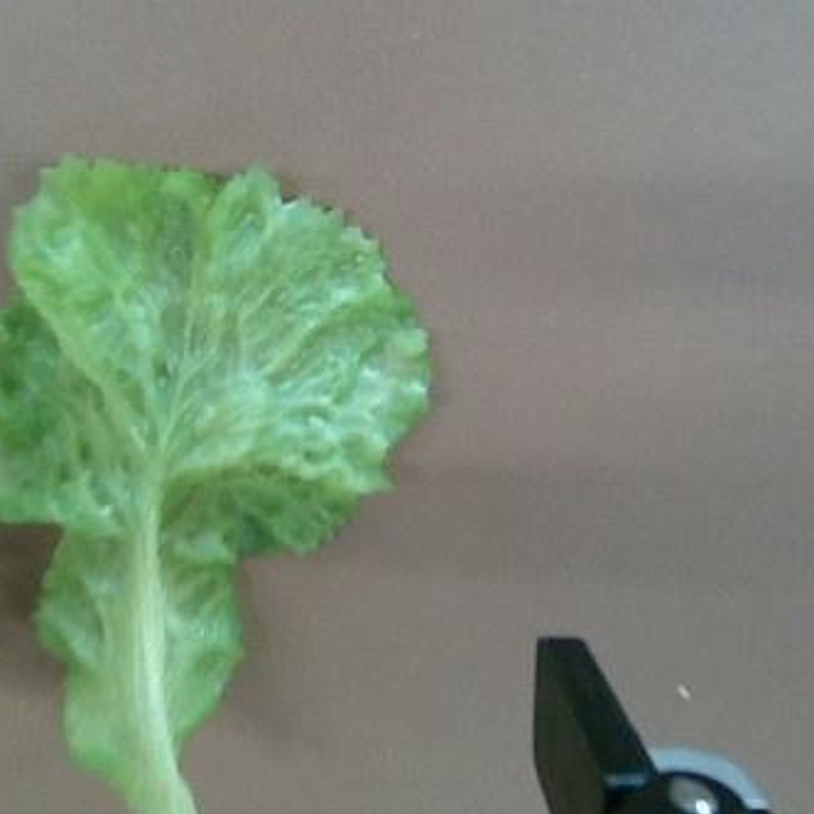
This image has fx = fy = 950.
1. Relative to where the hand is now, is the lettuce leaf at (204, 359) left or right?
Left
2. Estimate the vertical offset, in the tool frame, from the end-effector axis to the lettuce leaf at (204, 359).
Up by 40 millimeters
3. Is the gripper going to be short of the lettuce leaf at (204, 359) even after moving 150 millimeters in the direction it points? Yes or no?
No
